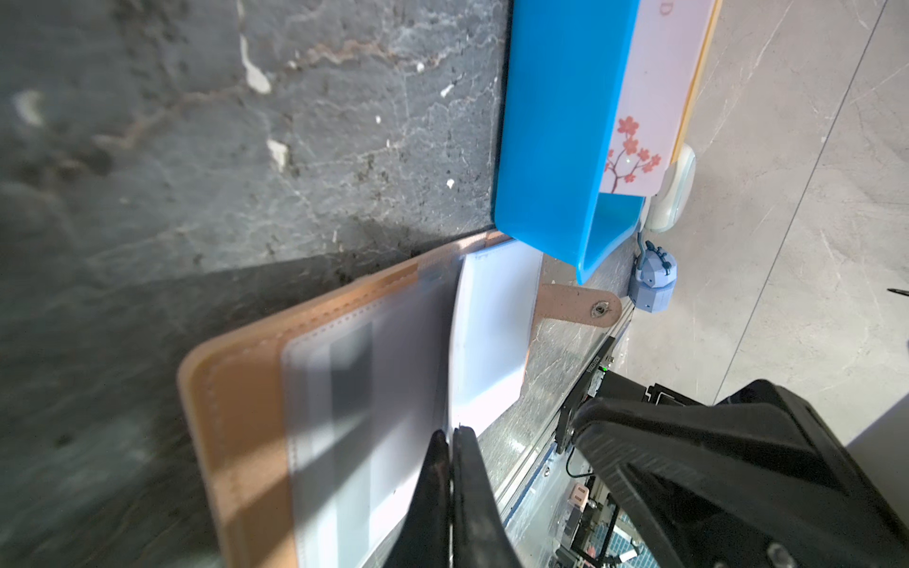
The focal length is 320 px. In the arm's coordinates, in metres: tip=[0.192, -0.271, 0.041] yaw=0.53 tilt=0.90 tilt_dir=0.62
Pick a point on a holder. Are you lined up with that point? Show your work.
Holder: at (236, 417)
Where the gripper would land if lowered vertically: (400, 412)
Gap right in the image: about -0.043 m
Gap up in the image: about 0.032 m
Image right, in the arm's axes = (cos(yaw), sin(yaw)) = (cos(0.53), sin(0.53)) = (0.863, 0.506)
Image up, in the arm's axes = (-sin(yaw), cos(yaw)) = (-0.506, 0.863)
Move = gap right * image right + gap up * image up = -0.043 * (0.863, 0.506) + 0.032 * (-0.506, 0.863) = (-0.053, 0.006) m
Goal = tip + move = (0.192, -0.271) + (-0.053, 0.006) = (0.139, -0.265) m
Length of the move = sqrt((-0.053)^2 + 0.006^2) = 0.053 m
Lined up (within 0.02 m)? 0.053 >= 0.02, so no
